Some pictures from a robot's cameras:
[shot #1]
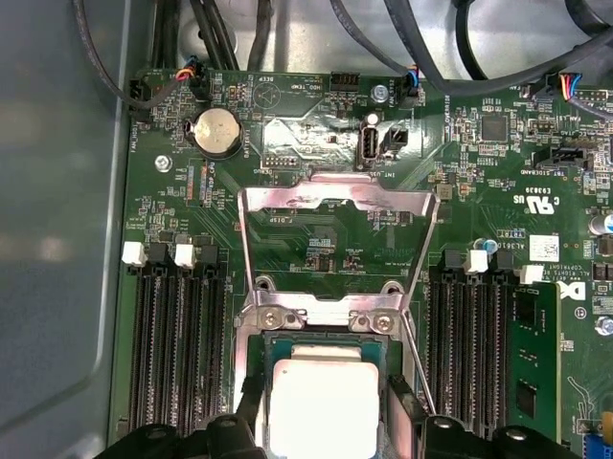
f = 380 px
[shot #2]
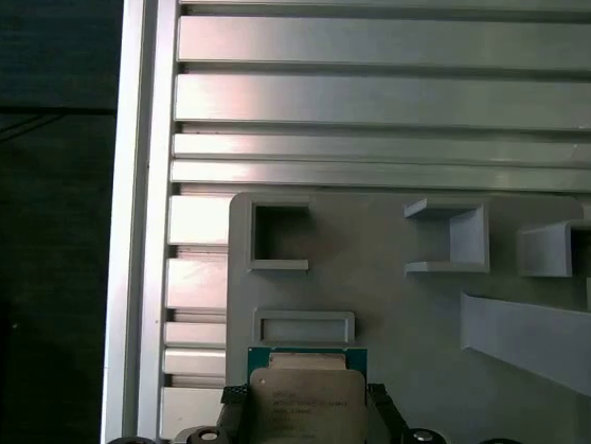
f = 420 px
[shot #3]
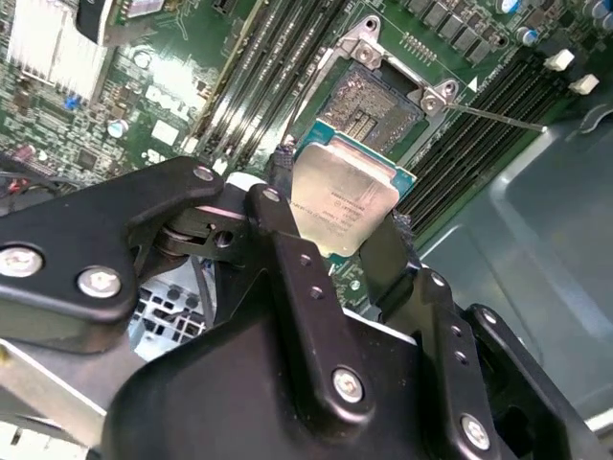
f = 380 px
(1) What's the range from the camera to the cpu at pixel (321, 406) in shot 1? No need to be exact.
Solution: It's 6 inches away.
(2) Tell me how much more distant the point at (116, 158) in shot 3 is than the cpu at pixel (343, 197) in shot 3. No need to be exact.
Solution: Around 4 inches deeper.
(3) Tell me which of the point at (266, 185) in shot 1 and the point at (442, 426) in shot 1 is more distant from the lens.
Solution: My answer is the point at (266, 185) in shot 1.
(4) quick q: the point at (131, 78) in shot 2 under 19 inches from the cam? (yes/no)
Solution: Yes
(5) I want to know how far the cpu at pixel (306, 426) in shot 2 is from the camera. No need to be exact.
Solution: About 6 inches.
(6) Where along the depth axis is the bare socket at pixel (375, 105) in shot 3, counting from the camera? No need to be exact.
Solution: Roughly 8 inches.
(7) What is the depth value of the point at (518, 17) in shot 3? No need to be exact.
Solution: Its depth is about 7 inches.
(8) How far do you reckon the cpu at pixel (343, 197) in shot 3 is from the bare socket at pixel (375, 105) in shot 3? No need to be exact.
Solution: They're about 4 inches apart.
